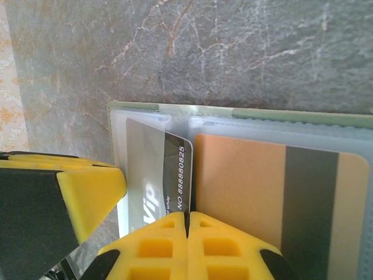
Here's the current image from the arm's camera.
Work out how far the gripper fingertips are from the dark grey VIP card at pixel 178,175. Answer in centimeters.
2.1 cm.

